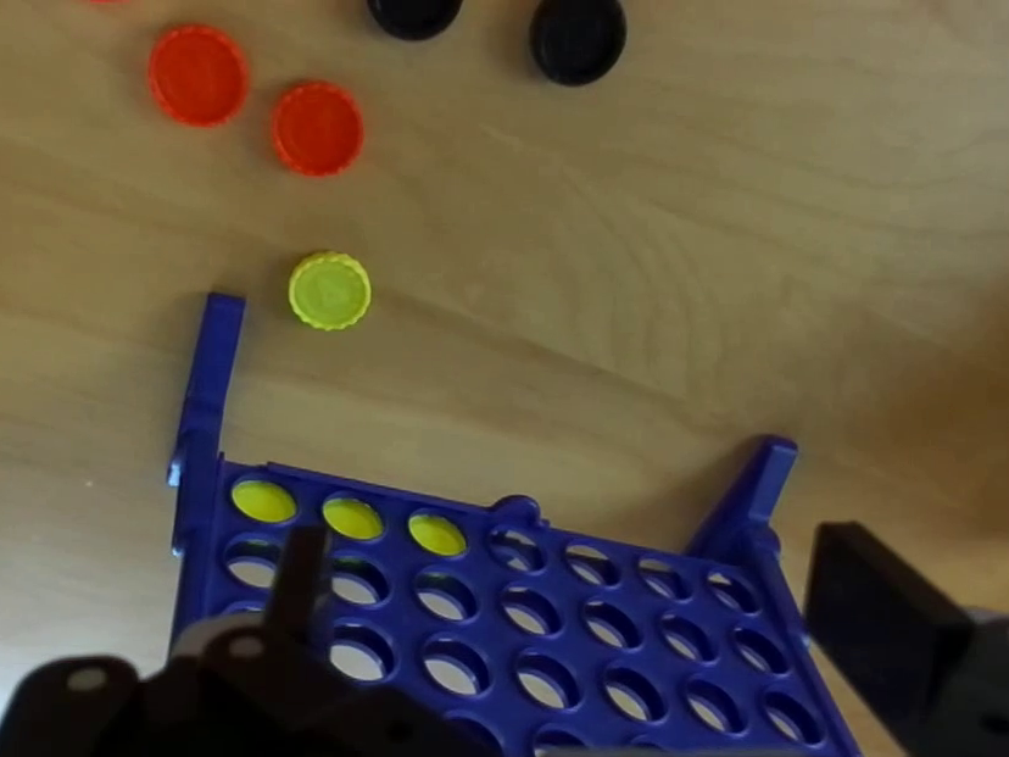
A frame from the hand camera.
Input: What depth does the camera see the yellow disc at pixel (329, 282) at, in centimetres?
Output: 34.8
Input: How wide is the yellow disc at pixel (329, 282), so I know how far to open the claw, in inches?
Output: 1.3
